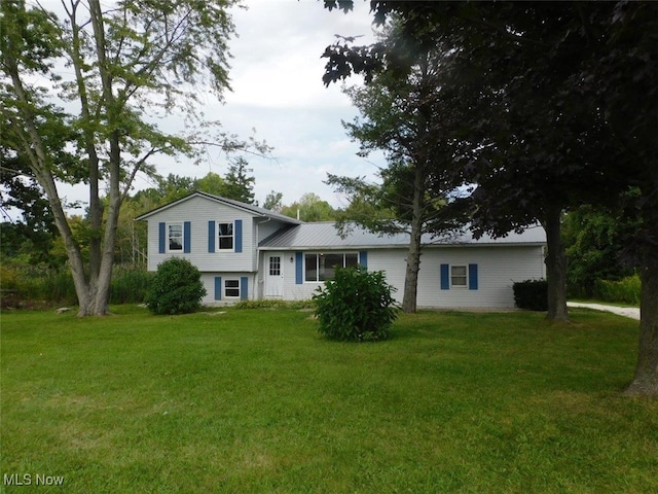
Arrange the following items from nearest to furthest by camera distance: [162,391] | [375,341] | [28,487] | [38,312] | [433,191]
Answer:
[28,487]
[162,391]
[375,341]
[433,191]
[38,312]

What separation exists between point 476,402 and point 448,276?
505 inches

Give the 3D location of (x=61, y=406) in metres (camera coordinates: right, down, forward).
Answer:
(-2.80, 1.66, 4.52)

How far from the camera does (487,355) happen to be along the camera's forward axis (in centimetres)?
698

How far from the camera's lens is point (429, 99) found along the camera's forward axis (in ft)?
27.7

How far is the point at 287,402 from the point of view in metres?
4.52

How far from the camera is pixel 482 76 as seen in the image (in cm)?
536

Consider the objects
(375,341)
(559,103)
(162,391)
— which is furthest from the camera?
(375,341)

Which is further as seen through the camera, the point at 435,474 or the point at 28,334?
the point at 28,334

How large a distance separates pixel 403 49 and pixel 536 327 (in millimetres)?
8227

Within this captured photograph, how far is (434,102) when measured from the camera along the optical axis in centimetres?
837

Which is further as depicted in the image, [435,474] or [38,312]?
[38,312]

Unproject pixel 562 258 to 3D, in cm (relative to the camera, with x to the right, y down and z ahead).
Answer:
(595, 30, 1101)

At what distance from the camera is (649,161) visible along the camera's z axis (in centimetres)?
397

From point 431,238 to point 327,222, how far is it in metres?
6.35

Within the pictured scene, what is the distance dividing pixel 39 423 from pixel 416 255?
1135 cm

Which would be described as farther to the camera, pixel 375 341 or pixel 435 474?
pixel 375 341

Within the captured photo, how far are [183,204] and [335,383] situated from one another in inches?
594

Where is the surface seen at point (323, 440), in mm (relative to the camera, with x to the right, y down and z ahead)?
(-46, 1589, 3547)

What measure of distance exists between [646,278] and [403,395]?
280 centimetres

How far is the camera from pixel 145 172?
1562 centimetres

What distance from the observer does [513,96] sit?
4734mm

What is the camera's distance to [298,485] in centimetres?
285
